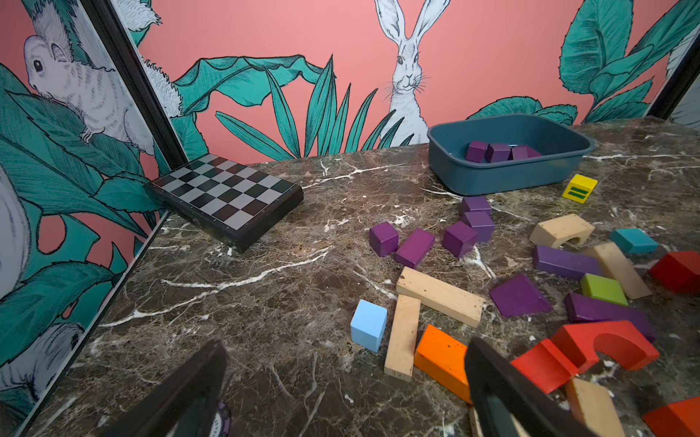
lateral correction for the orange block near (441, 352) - right
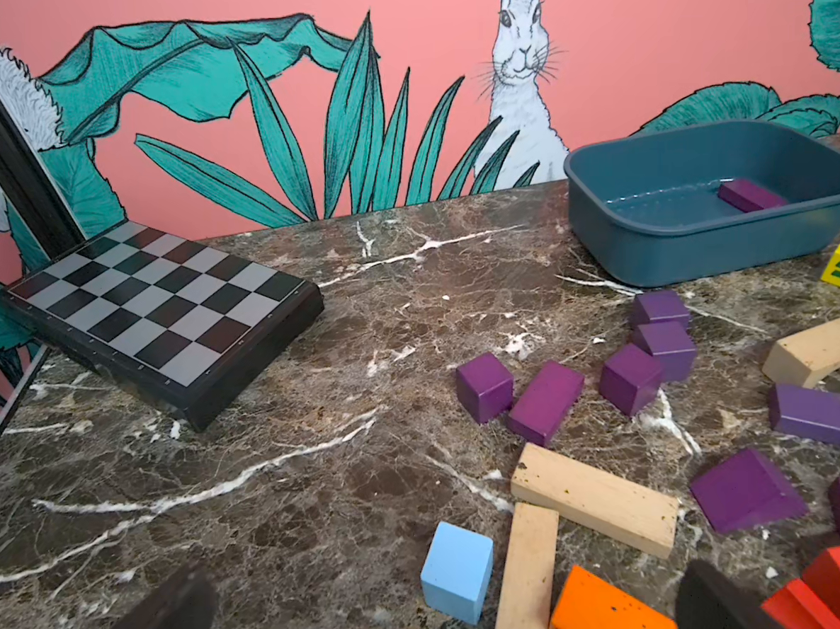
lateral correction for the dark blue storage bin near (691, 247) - right
